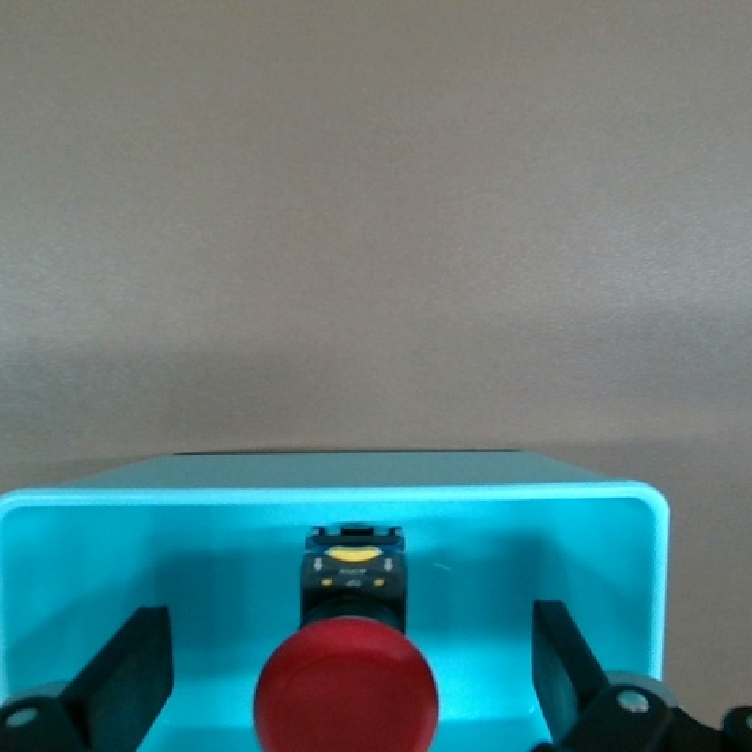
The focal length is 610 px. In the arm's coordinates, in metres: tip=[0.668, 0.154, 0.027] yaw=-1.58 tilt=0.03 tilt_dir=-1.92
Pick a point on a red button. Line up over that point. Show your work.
Red button: pixel (345, 695)
Spot straight below the gripper: (355, 617)
Gap right in the image ≈ -0.001 m
Gap up in the image ≈ -0.003 m
Image right, in the arm's axes = (cos(yaw), sin(yaw)) = (cos(-1.58), sin(-1.58)) = (-0.009, -1.000)
Image up, in the arm's axes = (-sin(yaw), cos(yaw)) = (1.000, -0.009)
Move = gap right * image right + gap up * image up = -0.001 * (-0.009, -1.000) + (-0.003) * (1.000, -0.009) = (-0.003, 0.001) m
New position = tip + move = (0.668, 0.154) + (-0.003, 0.001) = (0.665, 0.155) m
Distance to move = sqrt((-0.003)^2 + 0.001^2) = 0.003 m
Lined up before the move (within 0.02 m)? 0.003 < 0.02, so yes
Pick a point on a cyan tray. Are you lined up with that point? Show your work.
Cyan tray: pixel (327, 495)
Spot straight below the gripper: (355, 617)
Gap right in the image ≈ -0.004 m
Gap up in the image ≈ 0.039 m
Image right, in the arm's axes = (cos(yaw), sin(yaw)) = (cos(-1.58), sin(-1.58)) = (-0.009, -1.000)
Image up, in the arm's axes = (-sin(yaw), cos(yaw)) = (1.000, -0.009)
Move = gap right * image right + gap up * image up = -0.004 * (-0.009, -1.000) + 0.039 * (1.000, -0.009) = (0.039, 0.004) m
New position = tip + move = (0.668, 0.154) + (0.039, 0.004) = (0.707, 0.158) m
Distance to move = sqrt(0.039^2 + 0.004^2) = 0.039 m
Lined up (within 0.02 m)? 0.039 >= 0.02, so no
